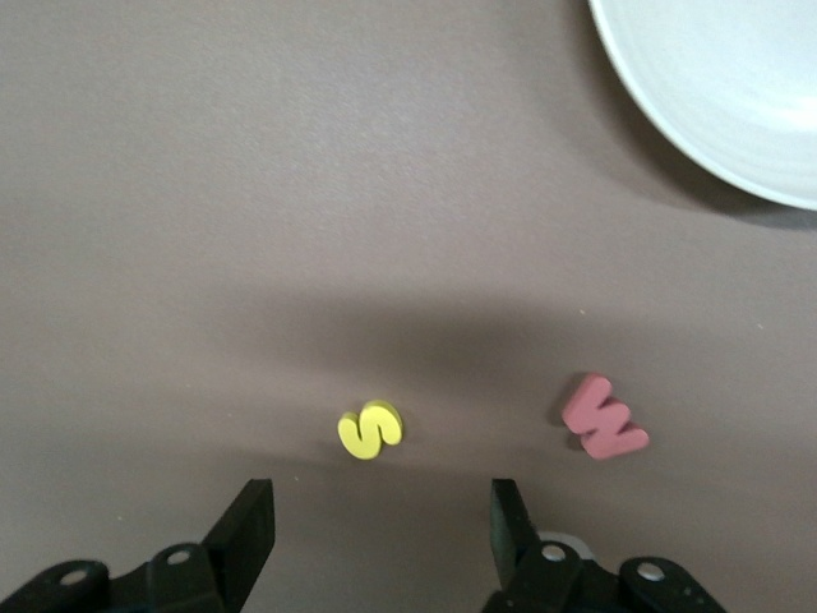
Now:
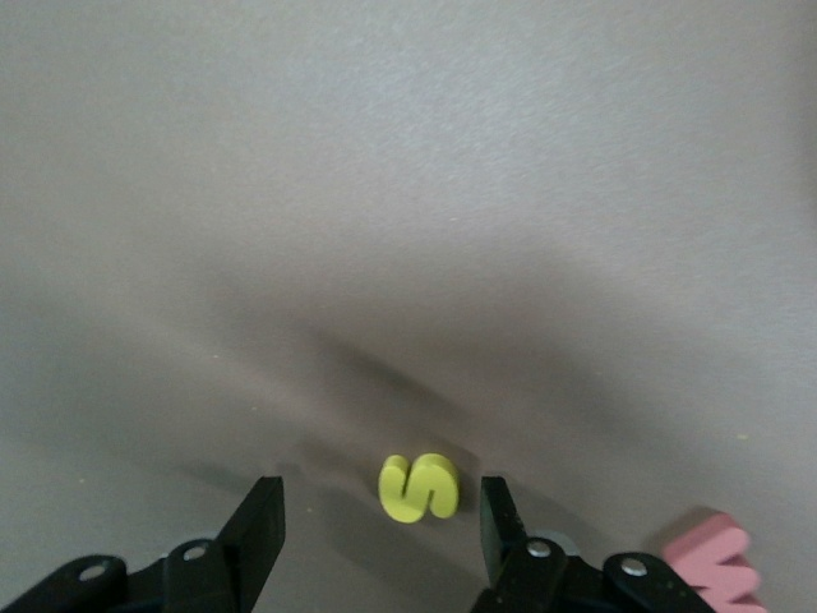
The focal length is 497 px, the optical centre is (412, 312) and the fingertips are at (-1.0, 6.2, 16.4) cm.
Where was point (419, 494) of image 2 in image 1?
[371, 434]
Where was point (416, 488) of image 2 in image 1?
[367, 428]
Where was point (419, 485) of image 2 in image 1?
[368, 424]
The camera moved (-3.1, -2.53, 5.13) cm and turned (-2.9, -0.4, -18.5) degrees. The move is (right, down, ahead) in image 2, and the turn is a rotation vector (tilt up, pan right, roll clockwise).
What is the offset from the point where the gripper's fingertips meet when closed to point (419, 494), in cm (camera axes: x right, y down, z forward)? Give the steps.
Match in image 1: (371, 434)
Lens distortion: small
With the camera's turn undone = (371, 434) rotated by (2.9, 0.4, 18.5) degrees = (343, 390)
Parallax in y = 390 − 494 = -104 px
Pixels from centre = 390 − 312 = 78 px
Depth = (focal length × move down − pixels from centre × move ahead) ÷ parallax = (497 × (-2.53) − 78 × 5.13) ÷ (-104) = (-1257.41 − 400.14) ÷ (-104) = -1657.55 ÷ (-104) = 15.9 cm
Right of the camera = (x − centre x) × depth ÷ focal length = (419 − 412) × 15.9 ÷ 497 = 0.2 cm
Down from the camera = (y − centre y) × depth ÷ focal length = (494 − 312) × 15.9 ÷ 497 = 5.8 cm
From the fingertips = (right, down, depth) − fingertips = (0.2, 5.8, 15.9) − (-1.0, 6.2, 16.4) = (1.2, -0.4, -0.5) cm
Between the fingers? yes
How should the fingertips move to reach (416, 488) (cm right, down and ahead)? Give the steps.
Match in image 1: (367, 428)
Lens distortion: small
With the camera's turn undone = (367, 428) rotated by (2.9, 0.4, 18.5) degrees = (341, 383)
Parallax in y = 383 − 488 = -105 px
Pixels from centre = 383 − 312 = 71 px
Depth = (focal length × move down − pixels from centre × move ahead) ÷ parallax = (497 × (-2.53) − 71 × 5.13) ÷ (-105) = (-1257.41 − 364.23) ÷ (-105) = -1621.64 ÷ (-105) = 15.4 cm
Right of the camera = (x − centre x) × depth ÷ focal length = (416 − 412) × 15.4 ÷ 497 = 0.1 cm
Down from the camera = (y − centre y) × depth ÷ focal length = (488 − 312) × 15.4 ÷ 497 = 5.5 cm
From the fingertips = (right, down, depth) − fingertips = (0.1, 5.5, 15.4) − (-1.0, 6.2, 16.4) = (1.1, -0.7, -1.0) cm
Between the fingers? yes
